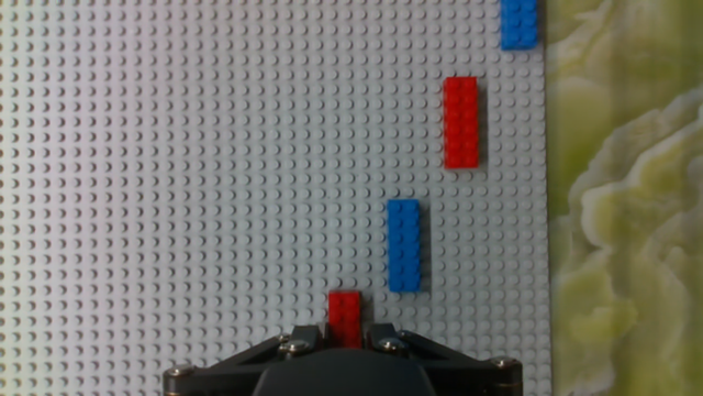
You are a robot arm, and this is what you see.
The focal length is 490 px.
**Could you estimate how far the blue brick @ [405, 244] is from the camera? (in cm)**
25.5 cm

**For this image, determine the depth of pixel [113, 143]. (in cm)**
25.9 cm

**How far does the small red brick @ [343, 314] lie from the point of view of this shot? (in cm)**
25.4 cm

